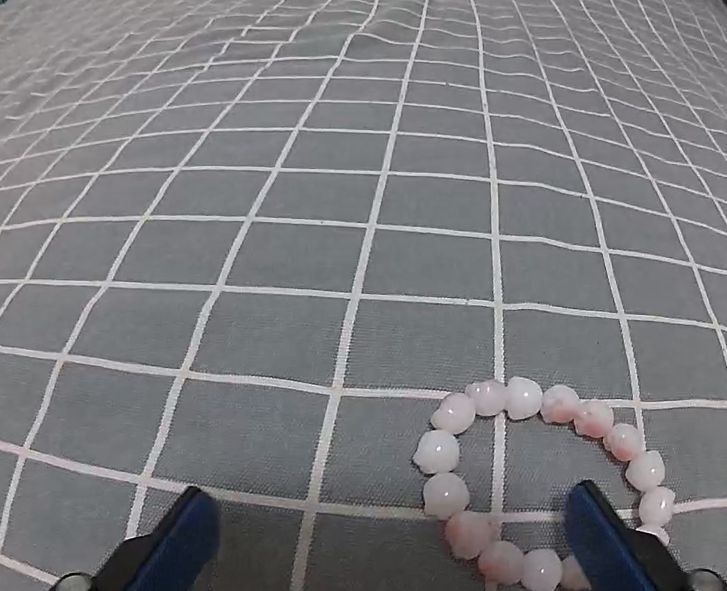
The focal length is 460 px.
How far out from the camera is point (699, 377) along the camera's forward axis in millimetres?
138

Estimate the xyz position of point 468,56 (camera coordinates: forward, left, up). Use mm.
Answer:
(312, -75, 184)

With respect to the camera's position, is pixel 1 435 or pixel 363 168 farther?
pixel 363 168

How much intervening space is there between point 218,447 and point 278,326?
0.04 m

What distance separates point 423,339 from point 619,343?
0.236 feet

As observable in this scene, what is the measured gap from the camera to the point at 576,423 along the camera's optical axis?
0.12m

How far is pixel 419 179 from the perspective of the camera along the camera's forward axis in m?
0.20

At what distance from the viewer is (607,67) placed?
339mm

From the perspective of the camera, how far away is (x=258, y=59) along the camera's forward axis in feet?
1.00

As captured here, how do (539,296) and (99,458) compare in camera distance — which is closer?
(99,458)

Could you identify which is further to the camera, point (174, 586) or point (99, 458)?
point (99, 458)

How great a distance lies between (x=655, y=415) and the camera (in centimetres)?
12.8

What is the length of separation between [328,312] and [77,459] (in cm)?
9.6

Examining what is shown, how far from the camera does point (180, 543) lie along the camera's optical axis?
0.08 metres

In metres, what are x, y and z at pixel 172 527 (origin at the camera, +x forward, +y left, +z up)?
(0.081, 0.041, -0.046)

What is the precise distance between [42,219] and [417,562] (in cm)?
23.0

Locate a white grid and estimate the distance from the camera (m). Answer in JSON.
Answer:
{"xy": [364, 192], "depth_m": 0.197}

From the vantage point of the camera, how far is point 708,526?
0.10 m
